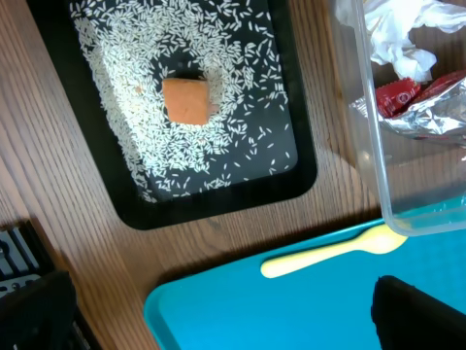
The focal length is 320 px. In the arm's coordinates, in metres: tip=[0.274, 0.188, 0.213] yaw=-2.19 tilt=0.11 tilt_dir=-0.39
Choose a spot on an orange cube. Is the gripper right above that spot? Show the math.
Orange cube: at (186, 100)
Spot straight below the gripper: (229, 133)
Offset right in the image ≈ -0.036 m
Offset up in the image ≈ 0.033 m
Image right, in the arm's axes = (cos(yaw), sin(yaw)) = (cos(-2.19), sin(-2.19)) = (-0.580, -0.814)
Image up, in the arm's axes = (-sin(yaw), cos(yaw)) = (0.814, -0.580)
Move = offset right × image right + offset up × image up = -0.036 × (-0.580, -0.814) + 0.033 × (0.814, -0.580) = (0.048, 0.010) m
New position = tip + move = (0.274, 0.188) + (0.048, 0.010) = (0.322, 0.198) m
Distance to move = √(0.048² + 0.010²) = 0.049 m
Lined up (within 0.02 m)? 0.049 ≥ 0.02, so no
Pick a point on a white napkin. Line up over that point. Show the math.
White napkin: at (391, 37)
Spot straight below the gripper: (229, 133)
Offset right in the image ≈ 0.116 m
Offset up in the image ≈ 0.082 m
Image right, in the arm's axes = (cos(yaw), sin(yaw)) = (cos(-2.19), sin(-2.19)) = (-0.580, -0.814)
Image up, in the arm's axes = (-sin(yaw), cos(yaw)) = (0.814, -0.580)
Move = offset right × image right + offset up × image up = 0.116 × (-0.580, -0.814) + 0.082 × (0.814, -0.580) = (-0.001, -0.142) m
New position = tip + move = (0.274, 0.188) + (-0.001, -0.142) = (0.273, 0.046) m
Distance to move = √((-0.001)² + (-0.142)²) = 0.142 m
Already lined up (within 0.02 m)? 0.142 ≥ 0.02, so no
